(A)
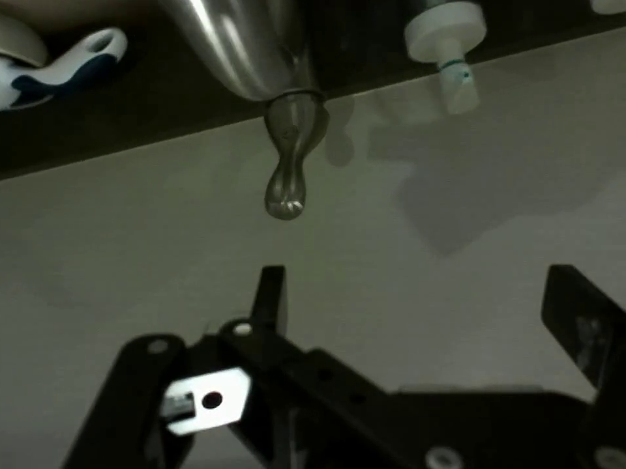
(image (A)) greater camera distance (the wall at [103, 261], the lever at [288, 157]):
wall
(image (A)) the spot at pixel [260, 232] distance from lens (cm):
46.3
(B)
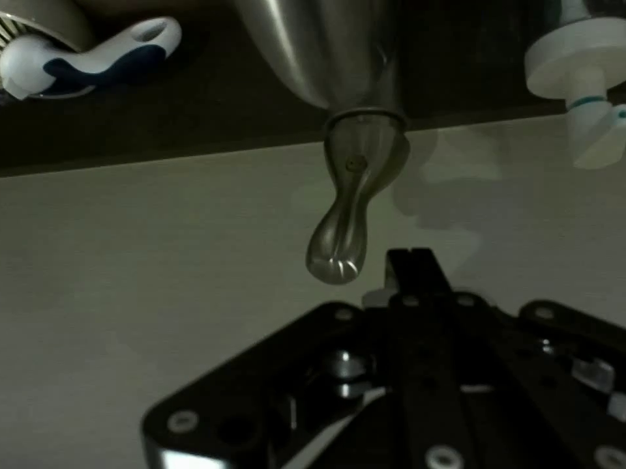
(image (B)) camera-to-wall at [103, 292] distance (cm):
42.8
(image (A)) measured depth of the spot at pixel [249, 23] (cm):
18.7
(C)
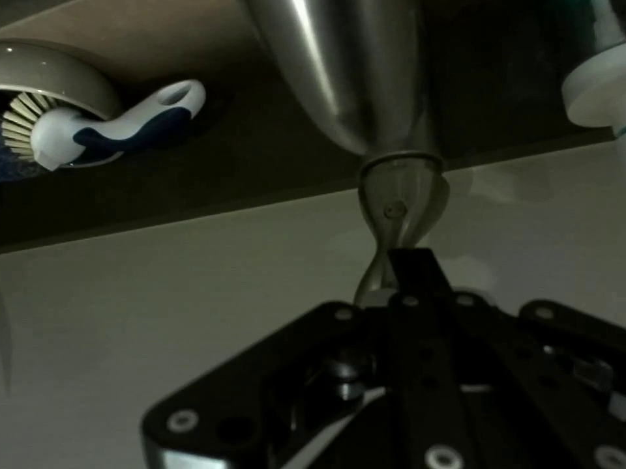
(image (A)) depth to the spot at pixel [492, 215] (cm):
41.4
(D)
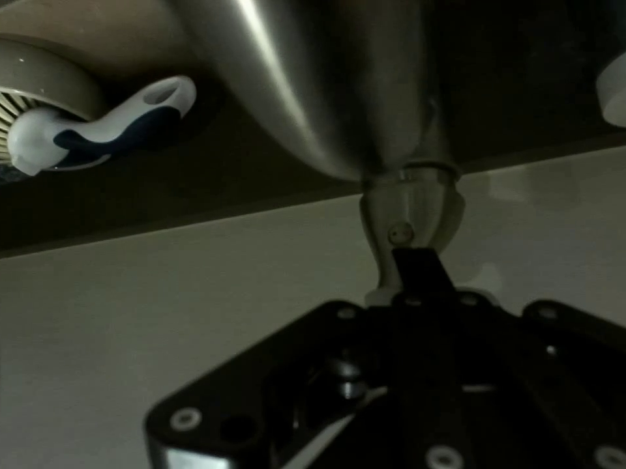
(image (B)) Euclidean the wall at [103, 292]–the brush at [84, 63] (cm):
19.2
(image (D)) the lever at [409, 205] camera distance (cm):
21.0
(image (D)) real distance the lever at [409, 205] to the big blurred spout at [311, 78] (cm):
14.5
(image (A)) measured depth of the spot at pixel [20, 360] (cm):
51.1
